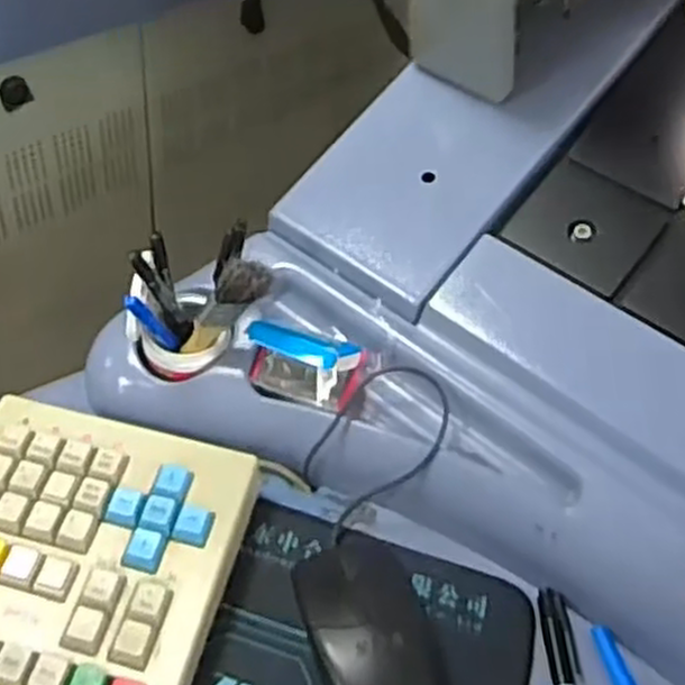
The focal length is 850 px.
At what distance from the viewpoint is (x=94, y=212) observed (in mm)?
1054

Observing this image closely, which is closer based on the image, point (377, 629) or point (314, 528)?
point (377, 629)

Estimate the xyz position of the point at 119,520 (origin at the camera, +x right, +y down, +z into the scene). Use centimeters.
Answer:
(-11.9, 9.2, 46.3)

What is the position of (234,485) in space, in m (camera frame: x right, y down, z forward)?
(-0.060, 0.076, 0.480)

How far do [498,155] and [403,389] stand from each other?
0.166 metres

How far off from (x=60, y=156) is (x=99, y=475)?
0.606m

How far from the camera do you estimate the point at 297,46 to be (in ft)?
3.822

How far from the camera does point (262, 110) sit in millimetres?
1166

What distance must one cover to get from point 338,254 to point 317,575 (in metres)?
0.198

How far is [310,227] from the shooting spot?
55.8 cm

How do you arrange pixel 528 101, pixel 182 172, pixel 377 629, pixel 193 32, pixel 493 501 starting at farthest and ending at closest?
pixel 182 172
pixel 193 32
pixel 528 101
pixel 493 501
pixel 377 629

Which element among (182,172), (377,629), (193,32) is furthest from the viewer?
(182,172)

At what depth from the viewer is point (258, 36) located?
1077 millimetres

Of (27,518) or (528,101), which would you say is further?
(528,101)

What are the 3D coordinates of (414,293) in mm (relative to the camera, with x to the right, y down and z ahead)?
(44, -32, 525)

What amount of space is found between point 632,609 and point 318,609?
16.2 centimetres

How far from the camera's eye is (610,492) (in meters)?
0.465

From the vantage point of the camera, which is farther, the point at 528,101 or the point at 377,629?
the point at 528,101

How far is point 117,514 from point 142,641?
0.068 meters

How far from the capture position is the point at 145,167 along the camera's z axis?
1.065 m

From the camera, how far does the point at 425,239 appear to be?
543 mm

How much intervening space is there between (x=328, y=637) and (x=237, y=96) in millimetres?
837

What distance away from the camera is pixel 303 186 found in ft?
1.876
